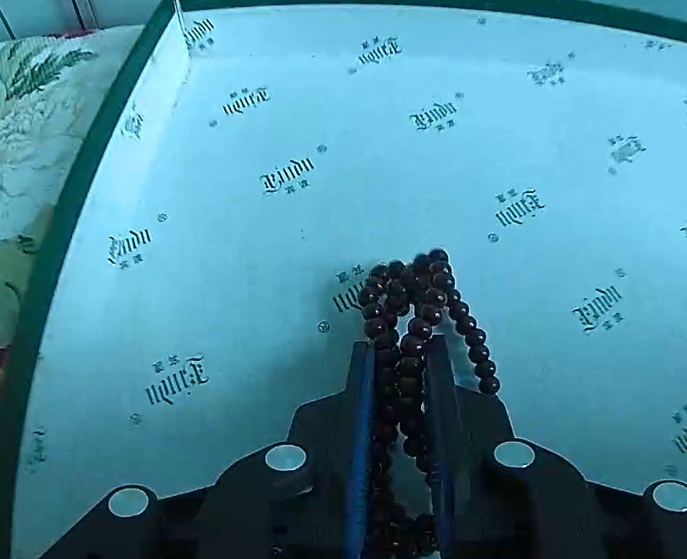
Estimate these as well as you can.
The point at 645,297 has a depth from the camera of 14 cm.
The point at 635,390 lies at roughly 13 cm from the camera.
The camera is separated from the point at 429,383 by 10 cm.
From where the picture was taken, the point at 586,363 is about 14 cm away.
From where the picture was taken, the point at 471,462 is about 8 cm away.
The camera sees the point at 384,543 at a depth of 11 cm.
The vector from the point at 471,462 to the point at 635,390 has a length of 8 cm.
